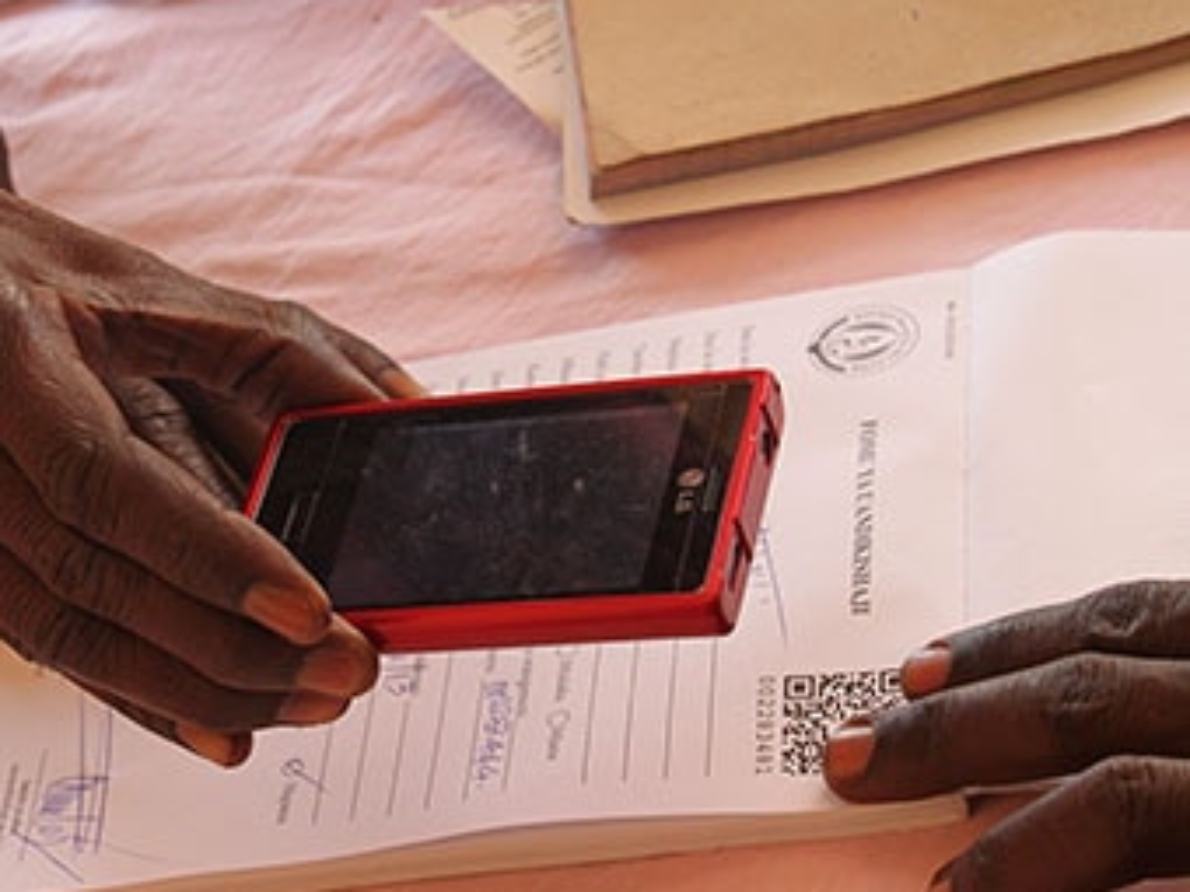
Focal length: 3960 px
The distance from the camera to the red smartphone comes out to 79 cm.
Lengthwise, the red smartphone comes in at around 10 cm.
